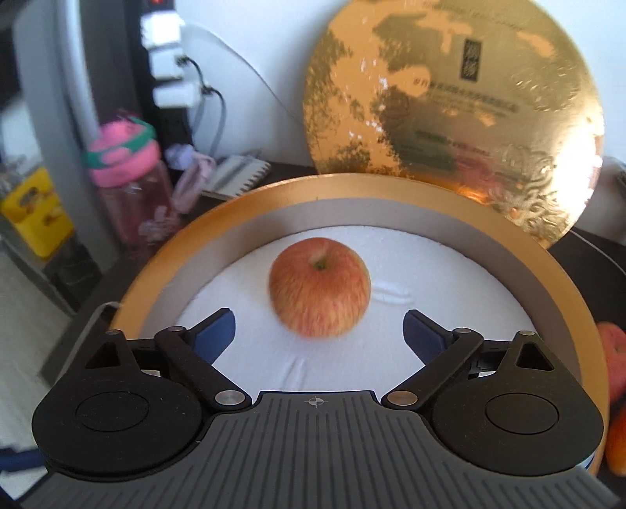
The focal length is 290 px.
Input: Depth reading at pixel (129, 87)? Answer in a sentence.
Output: Judging by eye, pixel (129, 87) is 30.7cm from the camera.
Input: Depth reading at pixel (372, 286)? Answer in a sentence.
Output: Judging by eye, pixel (372, 286) is 26.8cm from the camera.
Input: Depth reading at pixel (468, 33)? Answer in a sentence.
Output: Judging by eye, pixel (468, 33) is 21.1cm from the camera.
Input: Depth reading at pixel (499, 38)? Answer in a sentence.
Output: Judging by eye, pixel (499, 38) is 19.9cm from the camera.
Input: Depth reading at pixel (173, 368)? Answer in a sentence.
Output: Judging by eye, pixel (173, 368) is 6.9cm from the camera.
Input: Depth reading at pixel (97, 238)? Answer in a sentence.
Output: Judging by eye, pixel (97, 238) is 42.2cm from the camera.
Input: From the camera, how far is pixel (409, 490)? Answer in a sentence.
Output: The depth of pixel (409, 490) is 3.3cm.
